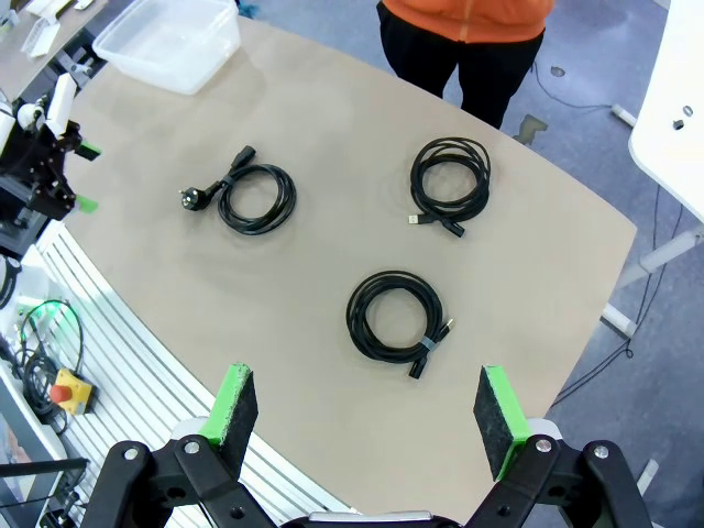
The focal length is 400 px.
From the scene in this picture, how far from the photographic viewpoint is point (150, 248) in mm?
617

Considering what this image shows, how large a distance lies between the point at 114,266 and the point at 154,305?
0.396 ft

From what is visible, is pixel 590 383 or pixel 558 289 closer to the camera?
pixel 558 289

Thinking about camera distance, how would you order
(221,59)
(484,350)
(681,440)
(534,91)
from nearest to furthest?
(484,350)
(221,59)
(681,440)
(534,91)

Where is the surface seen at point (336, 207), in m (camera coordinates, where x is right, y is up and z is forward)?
(-0.027, 0.098, 0.599)

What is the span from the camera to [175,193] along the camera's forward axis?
64.1 cm

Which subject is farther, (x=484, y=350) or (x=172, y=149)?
(x=172, y=149)

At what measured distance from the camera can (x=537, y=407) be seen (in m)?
0.488

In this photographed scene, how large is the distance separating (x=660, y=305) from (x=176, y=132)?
5.834ft

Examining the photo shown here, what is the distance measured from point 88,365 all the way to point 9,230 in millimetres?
1540

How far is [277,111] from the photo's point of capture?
66.4 cm

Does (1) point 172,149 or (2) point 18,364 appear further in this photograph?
(2) point 18,364

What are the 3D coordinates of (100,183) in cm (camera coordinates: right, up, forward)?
(-50.6, 17.9, 67.4)

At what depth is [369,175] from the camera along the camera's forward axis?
60.8cm

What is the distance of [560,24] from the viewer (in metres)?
1.754

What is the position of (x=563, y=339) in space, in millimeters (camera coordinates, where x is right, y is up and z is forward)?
(298, -95, 510)

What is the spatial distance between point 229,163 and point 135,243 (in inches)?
8.50

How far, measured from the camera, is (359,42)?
1.866 meters

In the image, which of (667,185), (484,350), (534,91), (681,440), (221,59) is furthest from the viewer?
(534,91)

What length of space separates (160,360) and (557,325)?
0.705m

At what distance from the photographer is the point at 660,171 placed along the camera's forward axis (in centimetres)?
57.1

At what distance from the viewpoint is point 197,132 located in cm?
67.2

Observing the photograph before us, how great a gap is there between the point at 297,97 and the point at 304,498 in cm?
70.9
